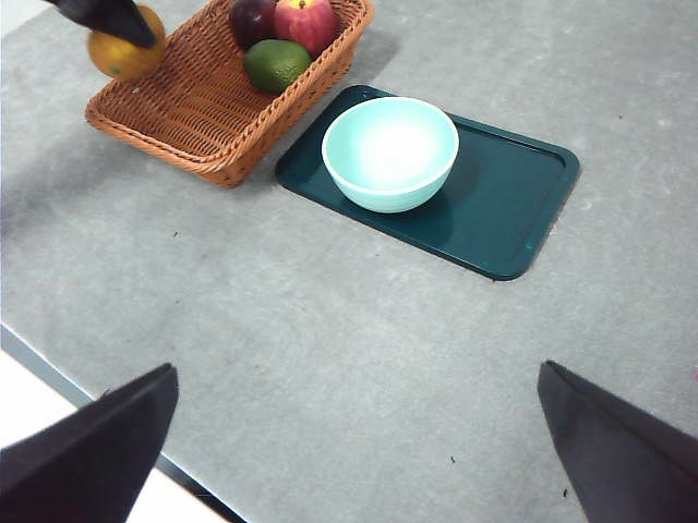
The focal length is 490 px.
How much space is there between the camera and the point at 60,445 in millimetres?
83

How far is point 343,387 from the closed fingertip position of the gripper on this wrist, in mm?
262

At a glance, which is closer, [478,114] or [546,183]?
[546,183]

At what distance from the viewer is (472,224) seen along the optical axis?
0.443 meters

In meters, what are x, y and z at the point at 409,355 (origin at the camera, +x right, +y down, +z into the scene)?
(0.040, 0.075, 0.385)

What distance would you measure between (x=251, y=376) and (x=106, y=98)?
33.3cm

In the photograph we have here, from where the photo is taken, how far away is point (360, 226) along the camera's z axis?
46.0 cm

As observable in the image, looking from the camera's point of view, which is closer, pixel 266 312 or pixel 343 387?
pixel 343 387

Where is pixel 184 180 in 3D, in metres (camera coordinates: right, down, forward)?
(-0.180, -0.083, 0.513)

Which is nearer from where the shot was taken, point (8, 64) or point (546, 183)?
point (546, 183)

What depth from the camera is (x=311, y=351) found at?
0.395 meters

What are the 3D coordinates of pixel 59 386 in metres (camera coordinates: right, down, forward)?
(-0.244, 0.103, 0.404)

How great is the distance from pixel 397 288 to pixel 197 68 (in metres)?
0.364

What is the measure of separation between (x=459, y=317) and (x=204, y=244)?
0.245 m

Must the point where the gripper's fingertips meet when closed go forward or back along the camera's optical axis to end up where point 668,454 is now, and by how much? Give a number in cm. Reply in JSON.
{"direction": "back", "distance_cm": 4.4}

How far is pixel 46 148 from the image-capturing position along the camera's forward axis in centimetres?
56.2

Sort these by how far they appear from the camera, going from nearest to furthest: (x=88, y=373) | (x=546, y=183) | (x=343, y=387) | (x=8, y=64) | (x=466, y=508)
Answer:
(x=466, y=508)
(x=343, y=387)
(x=88, y=373)
(x=546, y=183)
(x=8, y=64)

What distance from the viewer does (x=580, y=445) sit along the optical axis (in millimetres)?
102

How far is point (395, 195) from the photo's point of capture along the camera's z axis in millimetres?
409

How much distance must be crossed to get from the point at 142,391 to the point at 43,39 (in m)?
0.784

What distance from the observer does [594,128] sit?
496 mm

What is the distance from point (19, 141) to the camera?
1.885ft

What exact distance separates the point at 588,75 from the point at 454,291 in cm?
31.1

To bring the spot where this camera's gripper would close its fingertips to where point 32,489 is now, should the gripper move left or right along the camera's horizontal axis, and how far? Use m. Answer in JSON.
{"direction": "left", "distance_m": 0.051}

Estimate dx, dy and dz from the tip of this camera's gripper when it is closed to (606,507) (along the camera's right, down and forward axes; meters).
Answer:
(0.047, 0.018, -0.028)

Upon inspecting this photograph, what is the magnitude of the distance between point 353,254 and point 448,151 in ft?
0.405

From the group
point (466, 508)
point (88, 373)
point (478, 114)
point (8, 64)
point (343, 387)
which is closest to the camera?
point (466, 508)
